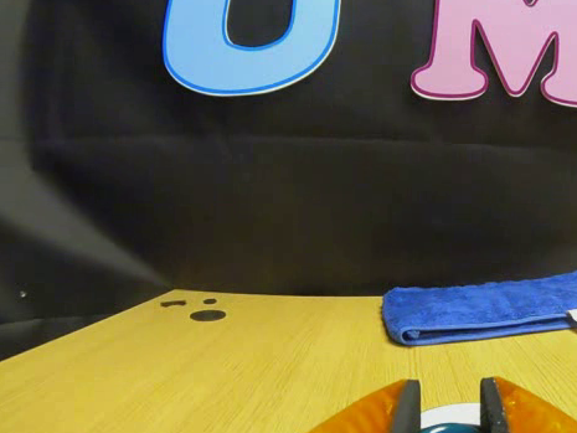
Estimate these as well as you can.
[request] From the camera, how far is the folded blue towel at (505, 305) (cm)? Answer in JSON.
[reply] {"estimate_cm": 44.8}
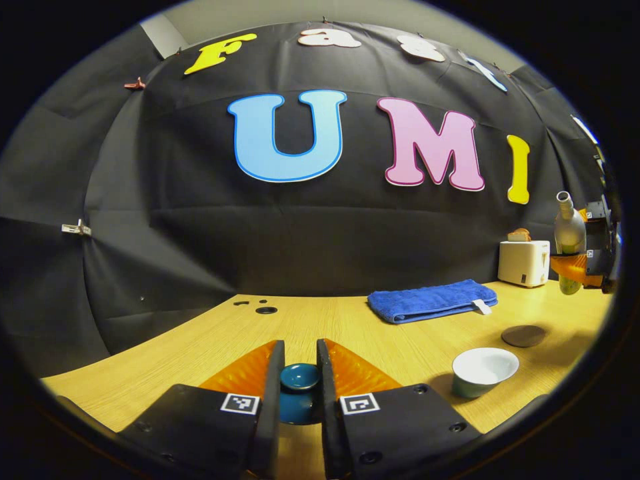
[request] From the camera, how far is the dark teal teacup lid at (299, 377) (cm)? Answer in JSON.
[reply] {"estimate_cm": 9.3}
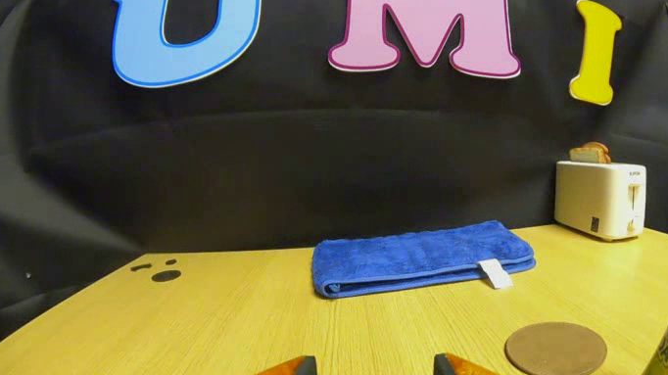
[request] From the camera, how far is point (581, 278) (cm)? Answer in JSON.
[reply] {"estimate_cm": 30.7}
